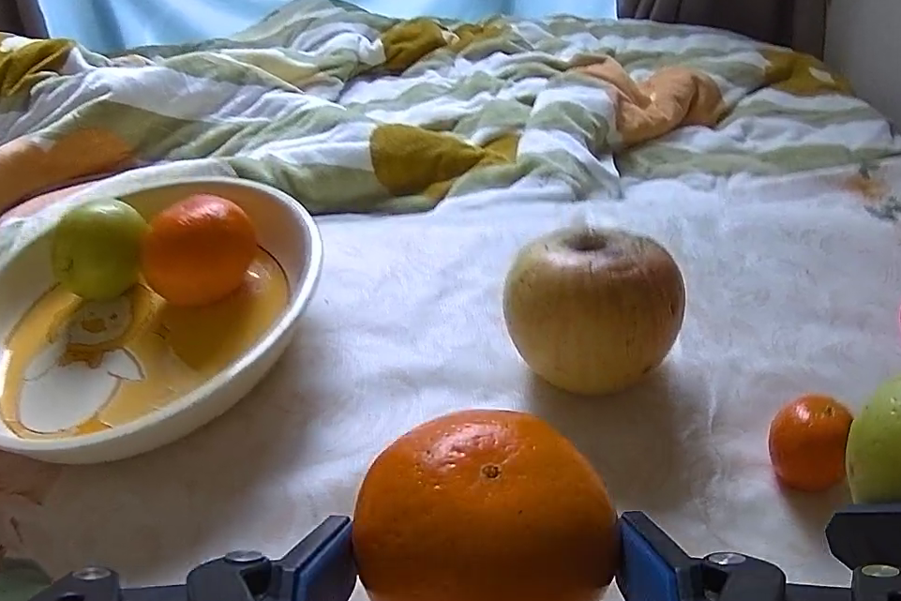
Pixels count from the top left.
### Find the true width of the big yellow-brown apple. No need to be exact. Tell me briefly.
Close to 0.07 meters.

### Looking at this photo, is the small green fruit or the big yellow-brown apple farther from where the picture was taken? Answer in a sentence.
It's the small green fruit.

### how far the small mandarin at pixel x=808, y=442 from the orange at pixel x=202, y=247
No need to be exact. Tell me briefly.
Somewhere around 0.26 meters.

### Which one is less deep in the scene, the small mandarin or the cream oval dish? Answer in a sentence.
The small mandarin is nearer the lens.

